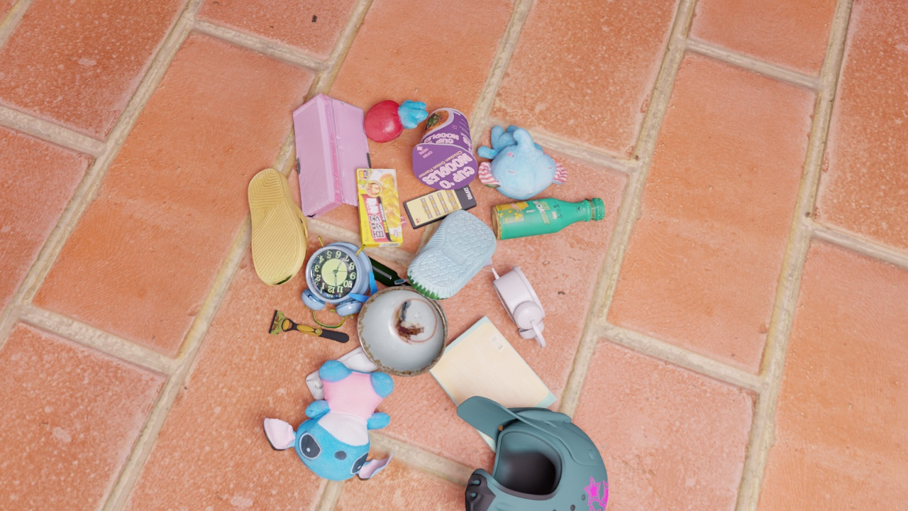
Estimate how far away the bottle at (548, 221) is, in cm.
123.3
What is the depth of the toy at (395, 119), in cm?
128.7
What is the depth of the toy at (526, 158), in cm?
125.7
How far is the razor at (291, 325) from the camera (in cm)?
117.7
